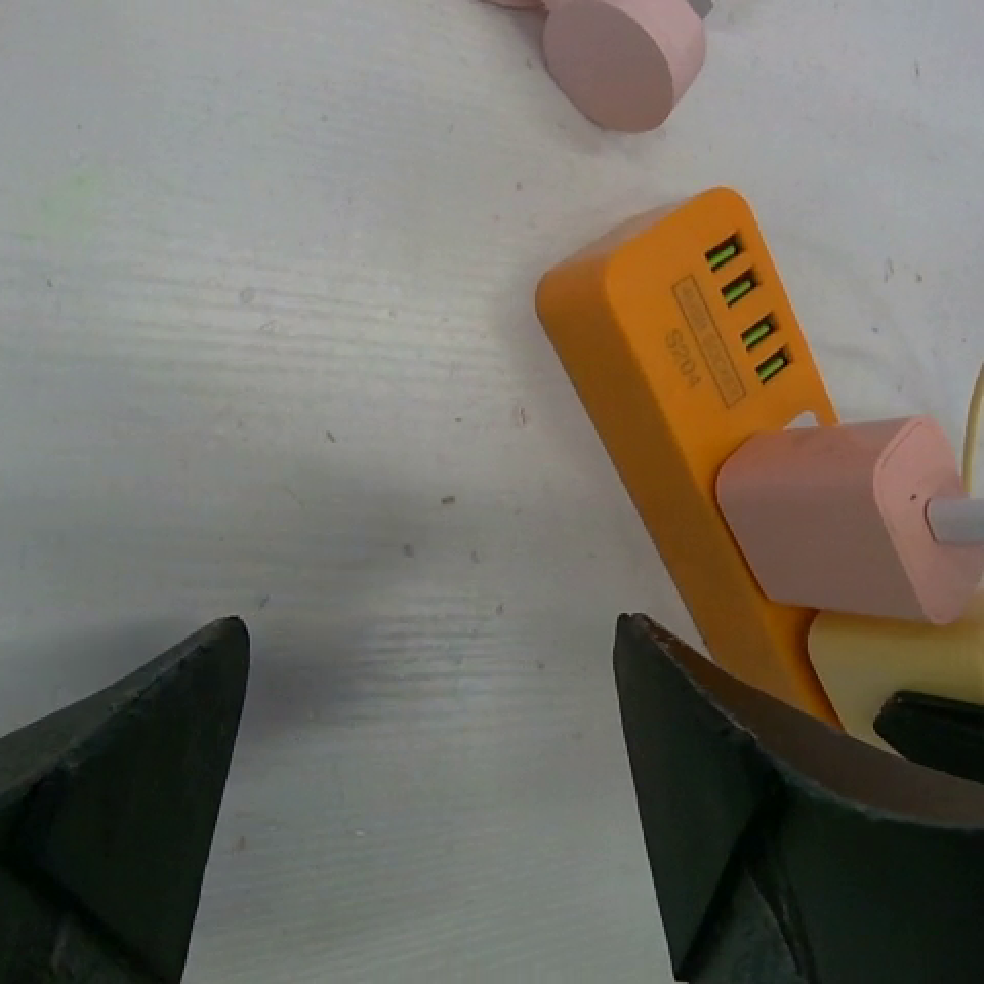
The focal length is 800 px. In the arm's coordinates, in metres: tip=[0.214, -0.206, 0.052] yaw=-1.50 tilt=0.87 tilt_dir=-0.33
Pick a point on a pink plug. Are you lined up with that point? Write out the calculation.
Pink plug: at (624, 60)
Going straight down, the gripper lands at: (359, 591)
Offset right in the picture ≈ 0.056 m
Offset up in the picture ≈ 0.122 m
Picture right, in the arm's axes = (cos(yaw), sin(yaw)) = (cos(-1.50), sin(-1.50)) = (0.071, -0.997)
Picture up, in the arm's axes = (-sin(yaw), cos(yaw)) = (0.997, 0.071)
Move = offset right · picture right + offset up · picture up = 0.056 · (0.071, -0.997) + 0.122 · (0.997, 0.071) = (0.126, -0.047) m
Target = tip + move = (0.214, -0.206) + (0.126, -0.047) = (0.340, -0.253) m
Distance to move = √(0.126² + (-0.047)²) = 0.134 m
Lined up (within 0.02 m)? 0.134 ≥ 0.02, so no
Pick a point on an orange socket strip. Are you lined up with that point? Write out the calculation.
Orange socket strip: at (671, 318)
Going straight down, the gripper lands at: (359, 591)
Offset right in the picture ≈ 0.066 m
Offset up in the picture ≈ 0.064 m
Picture right, in the arm's axes = (cos(yaw), sin(yaw)) = (cos(-1.50), sin(-1.50)) = (0.071, -0.997)
Picture up, in the arm's axes = (-sin(yaw), cos(yaw)) = (0.997, 0.071)
Move = offset right · picture right + offset up · picture up = 0.066 · (0.071, -0.997) + 0.064 · (0.997, 0.071) = (0.068, -0.061) m
Target = tip + move = (0.214, -0.206) + (0.068, -0.061) = (0.282, -0.267) m
Distance to move = √(0.068² + (-0.061)²) = 0.091 m
Lined up (within 0.02 m)? 0.091 ≥ 0.02, so no
